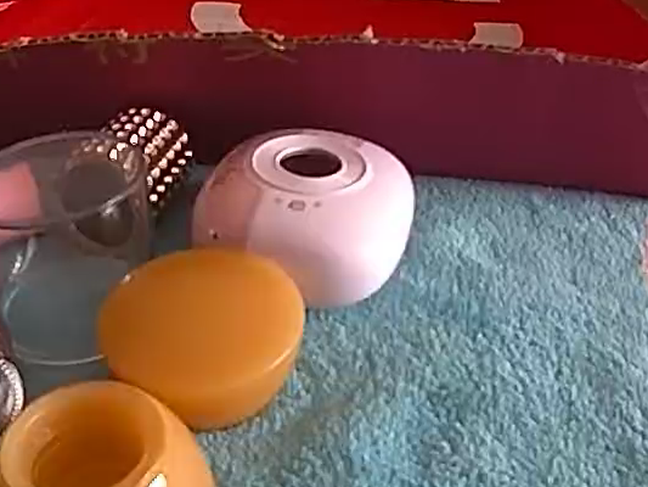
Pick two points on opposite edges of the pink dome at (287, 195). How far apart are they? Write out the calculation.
Actual size: about 4.4 cm
Opposite edges: (221, 161), (402, 256)
Apparent size = sqrt((402 - 221)^2 + (256 - 161)^2) = 204 px
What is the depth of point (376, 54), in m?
0.162
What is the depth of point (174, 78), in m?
0.172
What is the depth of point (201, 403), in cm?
12.2
